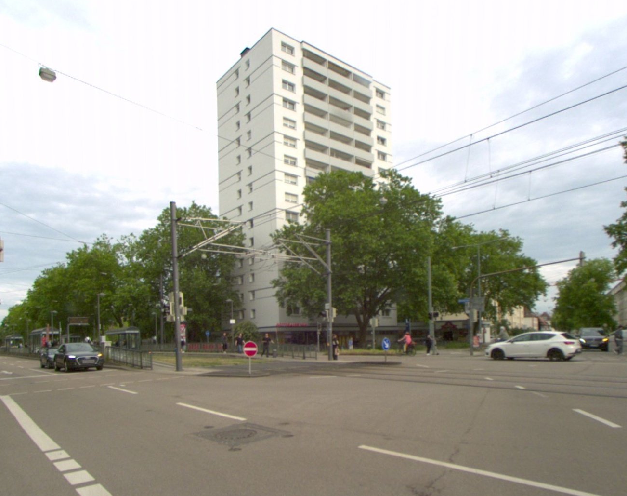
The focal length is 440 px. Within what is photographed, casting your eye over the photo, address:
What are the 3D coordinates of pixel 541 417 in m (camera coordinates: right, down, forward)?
(4.23, 3.14, 7.89)

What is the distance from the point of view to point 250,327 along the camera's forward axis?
56.3 metres

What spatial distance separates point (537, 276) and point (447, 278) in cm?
2480

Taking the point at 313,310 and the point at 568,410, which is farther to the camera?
the point at 313,310

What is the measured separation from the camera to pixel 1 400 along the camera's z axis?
497 inches

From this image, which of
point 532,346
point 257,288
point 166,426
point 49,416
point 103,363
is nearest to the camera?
point 166,426

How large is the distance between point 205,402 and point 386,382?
20.3 feet

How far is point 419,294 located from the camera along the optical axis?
5107 centimetres

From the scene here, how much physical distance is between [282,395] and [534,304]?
6034cm

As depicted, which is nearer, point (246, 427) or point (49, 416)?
point (246, 427)

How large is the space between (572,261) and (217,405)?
78.7 ft

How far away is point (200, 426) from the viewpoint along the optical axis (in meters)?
8.07

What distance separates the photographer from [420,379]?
14660 millimetres

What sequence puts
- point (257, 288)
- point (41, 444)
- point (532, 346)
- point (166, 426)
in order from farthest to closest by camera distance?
point (257, 288)
point (532, 346)
point (166, 426)
point (41, 444)

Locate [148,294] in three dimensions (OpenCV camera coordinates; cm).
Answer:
(-2317, 650, 6025)

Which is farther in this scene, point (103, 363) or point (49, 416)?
point (103, 363)

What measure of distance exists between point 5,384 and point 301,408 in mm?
15189

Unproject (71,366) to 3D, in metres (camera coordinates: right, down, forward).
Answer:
(-12.91, 6.19, 21.96)

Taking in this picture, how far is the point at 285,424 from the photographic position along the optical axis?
7.98 meters

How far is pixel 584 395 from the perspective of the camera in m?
10.3

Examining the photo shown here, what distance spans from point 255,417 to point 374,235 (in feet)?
134

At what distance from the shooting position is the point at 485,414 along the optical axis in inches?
325

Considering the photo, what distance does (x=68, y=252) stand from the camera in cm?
6819
